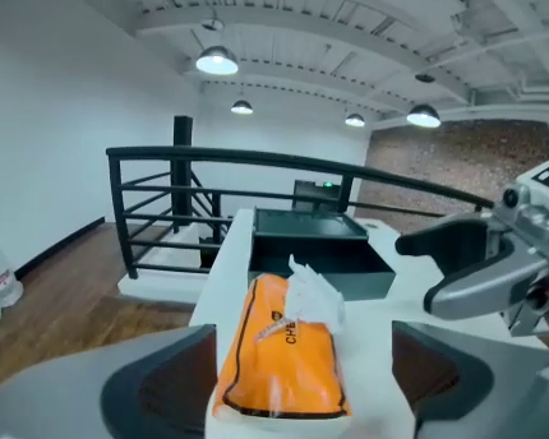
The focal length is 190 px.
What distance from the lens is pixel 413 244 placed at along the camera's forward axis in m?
0.164

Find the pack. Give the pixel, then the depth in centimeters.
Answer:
(278, 354), 12.0 centimeters

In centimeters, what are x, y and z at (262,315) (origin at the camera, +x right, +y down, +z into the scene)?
(-1.2, 8.3, 15.6)

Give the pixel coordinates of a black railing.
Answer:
(155, 180)

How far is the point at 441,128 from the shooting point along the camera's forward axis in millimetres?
2974

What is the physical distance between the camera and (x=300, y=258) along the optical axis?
0.387 metres

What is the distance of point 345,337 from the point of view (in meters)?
0.216

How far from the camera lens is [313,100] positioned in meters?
5.124

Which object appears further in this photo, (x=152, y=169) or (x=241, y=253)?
(x=152, y=169)

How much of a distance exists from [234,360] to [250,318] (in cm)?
3.9

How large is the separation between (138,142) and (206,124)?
2.964 metres

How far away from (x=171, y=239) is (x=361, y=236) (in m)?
1.952

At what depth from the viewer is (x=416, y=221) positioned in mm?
3488

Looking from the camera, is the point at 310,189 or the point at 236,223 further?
the point at 310,189

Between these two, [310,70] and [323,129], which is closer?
[310,70]

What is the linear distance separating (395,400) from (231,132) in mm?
6148

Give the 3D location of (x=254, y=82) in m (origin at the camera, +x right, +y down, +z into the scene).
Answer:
(-0.634, -3.700, 4.695)

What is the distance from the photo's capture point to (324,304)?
0.144 m

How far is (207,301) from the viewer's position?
0.267 meters
